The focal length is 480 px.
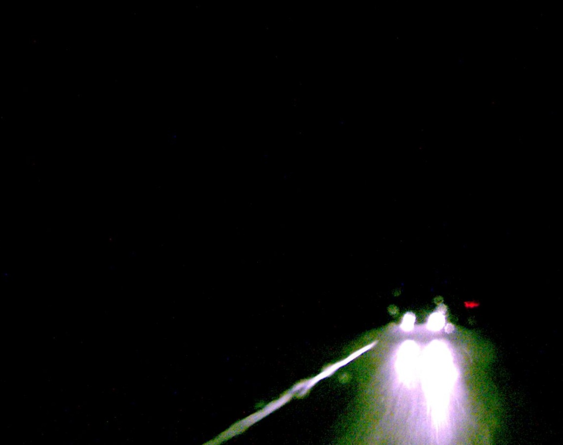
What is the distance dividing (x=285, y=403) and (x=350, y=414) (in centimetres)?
143

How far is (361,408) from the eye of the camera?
781cm

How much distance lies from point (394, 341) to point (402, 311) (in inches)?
1261

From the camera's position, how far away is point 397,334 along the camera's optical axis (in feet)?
90.8

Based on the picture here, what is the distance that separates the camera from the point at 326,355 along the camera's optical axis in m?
16.9

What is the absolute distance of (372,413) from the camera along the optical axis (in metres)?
7.27

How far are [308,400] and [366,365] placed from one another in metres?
5.19

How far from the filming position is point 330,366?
12.9 m

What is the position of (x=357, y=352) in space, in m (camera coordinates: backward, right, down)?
(-17.00, 2.53, 4.59)

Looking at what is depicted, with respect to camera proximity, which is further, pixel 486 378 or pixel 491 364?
pixel 491 364

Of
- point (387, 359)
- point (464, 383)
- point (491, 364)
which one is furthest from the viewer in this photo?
point (387, 359)

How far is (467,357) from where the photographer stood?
13667 millimetres

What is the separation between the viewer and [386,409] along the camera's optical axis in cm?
751

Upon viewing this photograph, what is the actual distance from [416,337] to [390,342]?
2601 millimetres

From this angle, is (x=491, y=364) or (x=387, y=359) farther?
(x=387, y=359)

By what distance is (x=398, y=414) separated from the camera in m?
7.04

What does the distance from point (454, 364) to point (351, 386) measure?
3900 mm

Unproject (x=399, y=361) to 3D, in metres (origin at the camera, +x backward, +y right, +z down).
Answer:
(-14.17, 3.43, 4.19)

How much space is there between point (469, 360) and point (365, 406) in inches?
267

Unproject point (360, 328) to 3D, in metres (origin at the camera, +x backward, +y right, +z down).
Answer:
(-32.06, 4.96, 7.00)

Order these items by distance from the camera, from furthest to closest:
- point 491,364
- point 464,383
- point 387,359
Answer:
point 387,359 > point 491,364 > point 464,383

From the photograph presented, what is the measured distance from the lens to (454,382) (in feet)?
31.0
